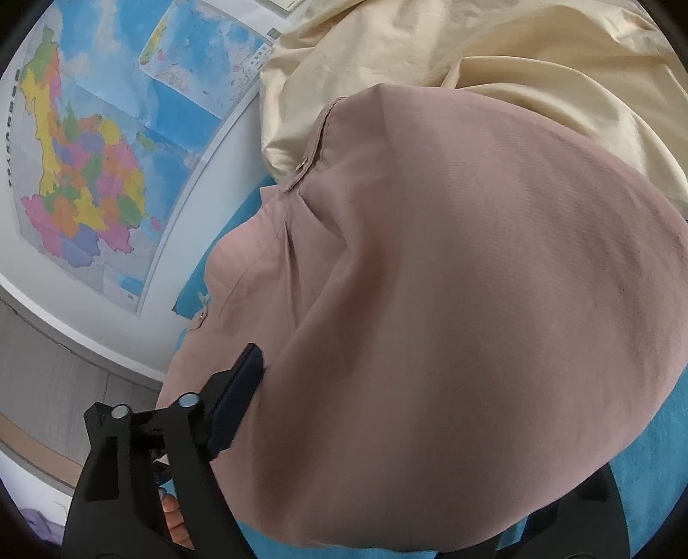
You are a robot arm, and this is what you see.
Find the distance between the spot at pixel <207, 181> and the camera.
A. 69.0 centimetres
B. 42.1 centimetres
B. 42.1 centimetres
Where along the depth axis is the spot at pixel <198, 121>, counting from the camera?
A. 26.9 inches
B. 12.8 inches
B. 12.8 inches
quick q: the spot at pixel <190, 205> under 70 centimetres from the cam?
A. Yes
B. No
A. Yes
